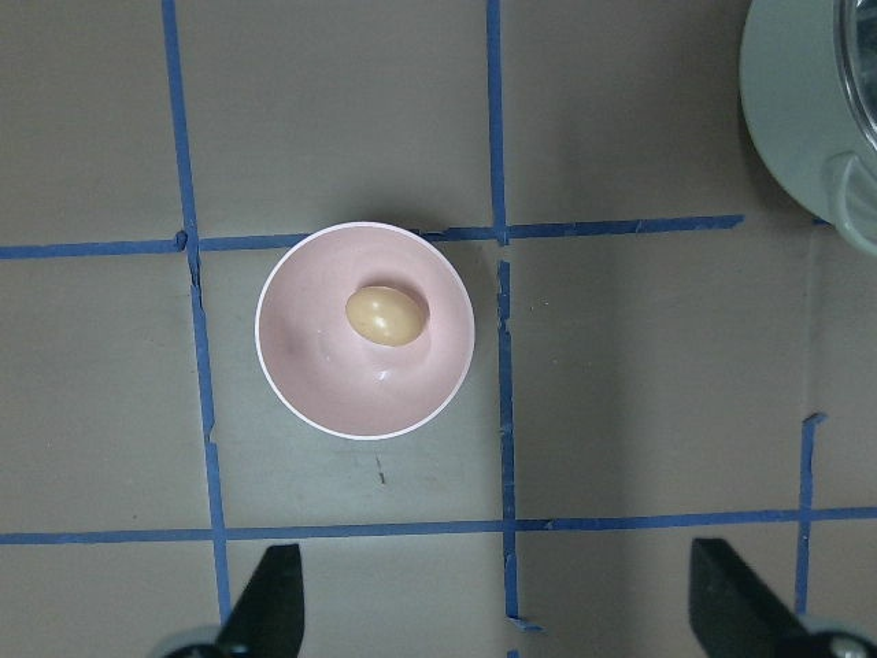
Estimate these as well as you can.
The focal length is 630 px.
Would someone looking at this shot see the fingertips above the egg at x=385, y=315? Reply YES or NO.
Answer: NO
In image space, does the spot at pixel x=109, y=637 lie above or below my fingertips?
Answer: below
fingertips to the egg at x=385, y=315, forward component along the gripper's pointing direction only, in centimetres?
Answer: 30.4 centimetres
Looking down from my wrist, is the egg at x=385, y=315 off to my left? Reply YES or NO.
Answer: YES
